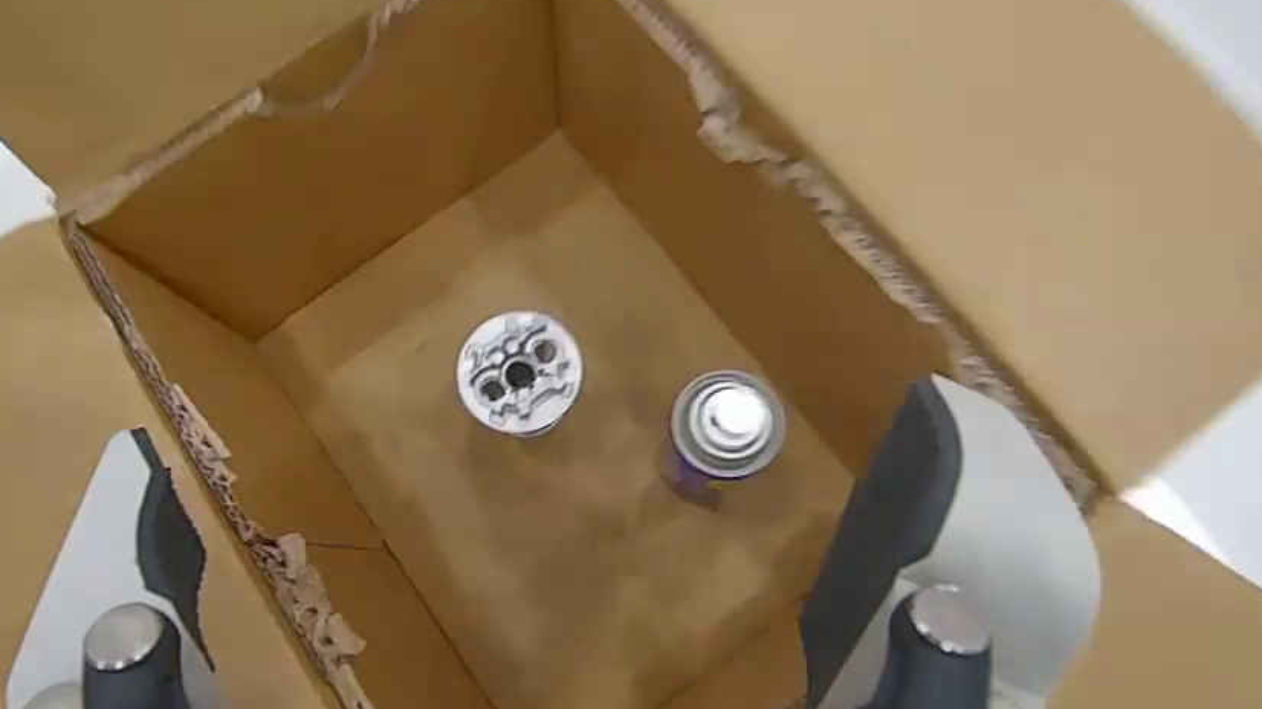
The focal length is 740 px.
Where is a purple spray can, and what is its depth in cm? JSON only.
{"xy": [723, 422], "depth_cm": 28.8}
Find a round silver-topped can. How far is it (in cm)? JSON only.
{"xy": [523, 370], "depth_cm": 34.9}
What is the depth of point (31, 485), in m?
0.24
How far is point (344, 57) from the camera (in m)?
0.30
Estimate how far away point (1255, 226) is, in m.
0.23
